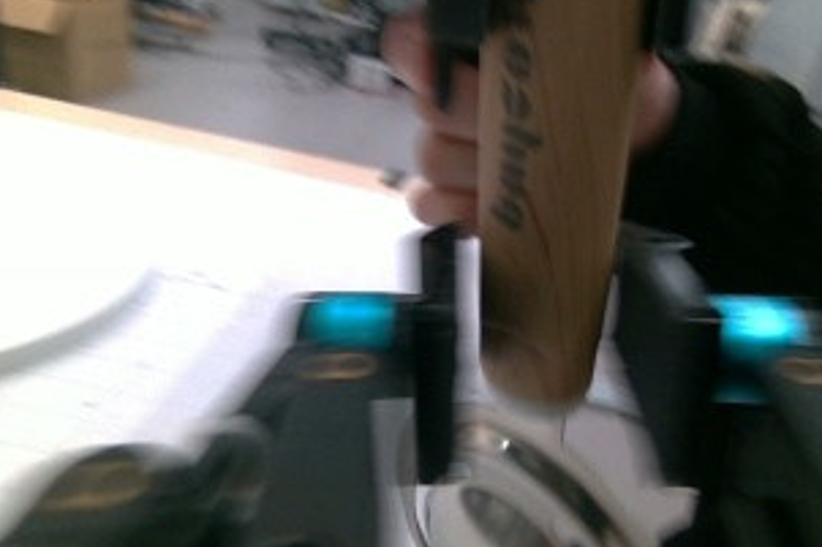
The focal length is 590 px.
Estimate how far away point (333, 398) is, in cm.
6.4
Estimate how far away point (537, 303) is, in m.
0.092
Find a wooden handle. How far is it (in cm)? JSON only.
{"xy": [564, 47], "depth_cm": 7.7}
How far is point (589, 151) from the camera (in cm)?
8.3
